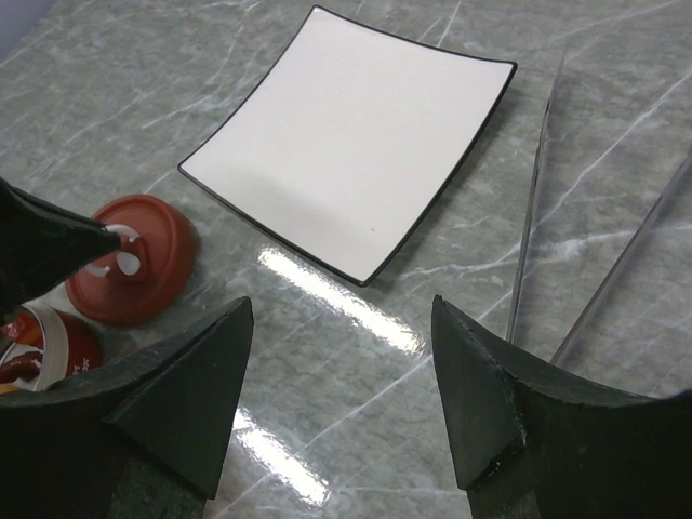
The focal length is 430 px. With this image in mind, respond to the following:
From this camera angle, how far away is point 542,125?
1.097 feet

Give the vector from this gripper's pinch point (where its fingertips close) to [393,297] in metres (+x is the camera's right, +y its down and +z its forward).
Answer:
(0.034, 0.012, 0.164)

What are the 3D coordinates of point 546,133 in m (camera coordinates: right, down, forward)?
(0.151, -0.097, 0.331)

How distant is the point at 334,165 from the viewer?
13.87 inches

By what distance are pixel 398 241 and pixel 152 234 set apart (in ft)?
0.682

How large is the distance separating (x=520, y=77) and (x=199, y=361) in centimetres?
35.7

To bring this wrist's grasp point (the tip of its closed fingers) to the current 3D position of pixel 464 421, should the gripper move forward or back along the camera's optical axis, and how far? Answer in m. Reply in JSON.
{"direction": "back", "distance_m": 0.047}

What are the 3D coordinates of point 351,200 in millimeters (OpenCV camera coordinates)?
(-2, -44, 335)

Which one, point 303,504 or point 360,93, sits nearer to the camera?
point 303,504

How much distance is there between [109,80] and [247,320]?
48.9 cm

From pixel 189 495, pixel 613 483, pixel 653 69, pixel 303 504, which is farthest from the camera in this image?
pixel 653 69

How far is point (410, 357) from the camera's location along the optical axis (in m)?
0.294

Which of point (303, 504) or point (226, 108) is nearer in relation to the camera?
point (303, 504)

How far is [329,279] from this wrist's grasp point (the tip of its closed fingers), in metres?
0.183

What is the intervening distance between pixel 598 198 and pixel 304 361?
0.243 m

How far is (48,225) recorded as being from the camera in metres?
0.279

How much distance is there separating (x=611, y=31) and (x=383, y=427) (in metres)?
0.365

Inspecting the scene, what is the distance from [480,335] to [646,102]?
318 mm

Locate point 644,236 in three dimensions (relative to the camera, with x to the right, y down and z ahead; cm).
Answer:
(19.7, -1.4, 28.5)

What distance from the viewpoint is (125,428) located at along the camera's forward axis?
69 millimetres

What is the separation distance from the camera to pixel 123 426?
0.225ft

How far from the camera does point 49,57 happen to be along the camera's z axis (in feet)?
1.789

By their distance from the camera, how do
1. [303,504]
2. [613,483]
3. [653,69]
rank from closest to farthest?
1. [613,483]
2. [303,504]
3. [653,69]

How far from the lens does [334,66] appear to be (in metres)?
0.389

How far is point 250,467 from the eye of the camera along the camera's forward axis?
0.963ft

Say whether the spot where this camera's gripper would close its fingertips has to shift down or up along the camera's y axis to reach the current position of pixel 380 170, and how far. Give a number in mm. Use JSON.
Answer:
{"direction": "up", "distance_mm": 87}

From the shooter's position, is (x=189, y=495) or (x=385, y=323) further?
(x=385, y=323)
